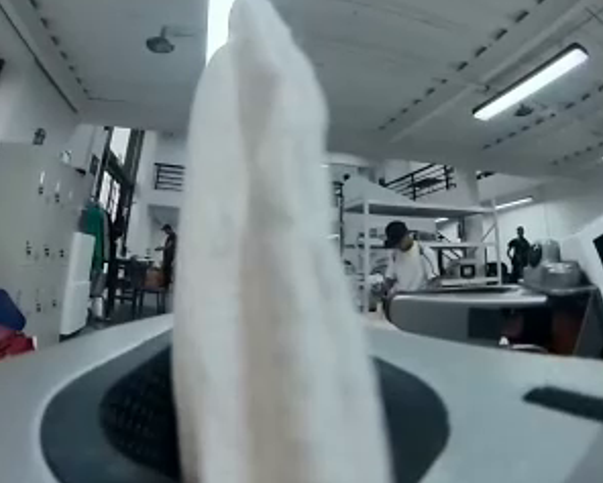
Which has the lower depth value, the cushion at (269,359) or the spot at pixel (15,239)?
The cushion at (269,359)
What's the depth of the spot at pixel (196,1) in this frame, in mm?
Roughly 1583 mm
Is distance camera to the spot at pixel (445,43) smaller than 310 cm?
Yes
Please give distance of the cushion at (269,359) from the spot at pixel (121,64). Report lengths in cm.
Roughly 314.2 cm
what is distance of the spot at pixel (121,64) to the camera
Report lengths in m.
Roughly 2.201 m
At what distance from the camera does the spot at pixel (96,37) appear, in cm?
Roughly 178.9 cm
